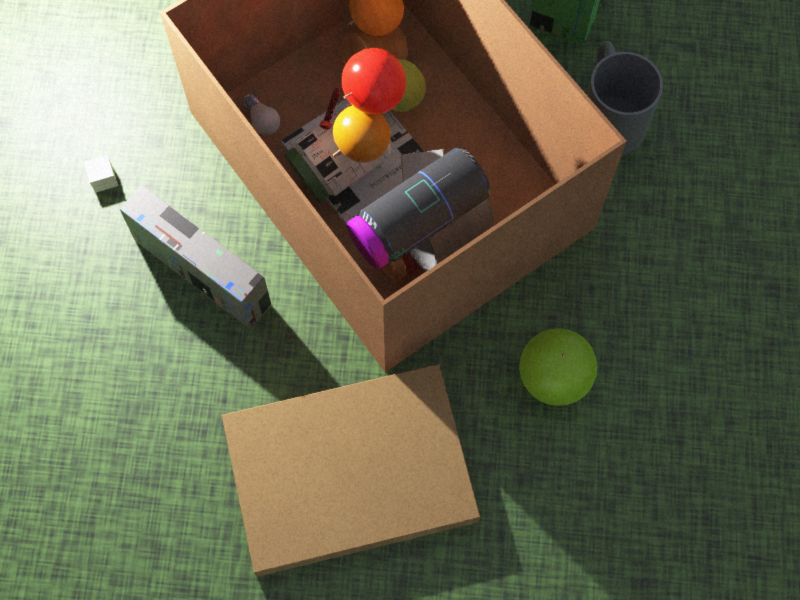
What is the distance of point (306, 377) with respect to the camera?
144.9 centimetres

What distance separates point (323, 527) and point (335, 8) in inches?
24.51

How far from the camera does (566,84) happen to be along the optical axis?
1340mm

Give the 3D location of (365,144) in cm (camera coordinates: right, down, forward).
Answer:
(-3.7, -16.5, 138.5)

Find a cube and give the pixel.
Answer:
(100, 173)

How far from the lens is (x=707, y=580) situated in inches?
54.09

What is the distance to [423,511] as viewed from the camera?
136.9cm

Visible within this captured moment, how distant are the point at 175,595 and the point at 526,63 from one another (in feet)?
2.22

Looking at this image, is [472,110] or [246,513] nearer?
[246,513]

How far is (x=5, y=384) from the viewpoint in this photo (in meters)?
1.45

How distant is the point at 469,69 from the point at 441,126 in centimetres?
7.5

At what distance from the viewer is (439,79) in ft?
5.17

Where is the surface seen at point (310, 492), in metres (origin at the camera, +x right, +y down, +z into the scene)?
(-0.095, 0.203, 1.375)

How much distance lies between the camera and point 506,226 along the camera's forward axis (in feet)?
4.22

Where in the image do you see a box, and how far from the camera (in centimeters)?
(349, 470), 138.3 centimeters

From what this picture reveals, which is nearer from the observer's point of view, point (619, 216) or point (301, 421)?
point (301, 421)

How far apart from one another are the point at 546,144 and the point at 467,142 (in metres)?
0.11

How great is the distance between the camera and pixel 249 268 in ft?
4.58

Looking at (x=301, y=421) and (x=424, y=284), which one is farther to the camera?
(x=301, y=421)
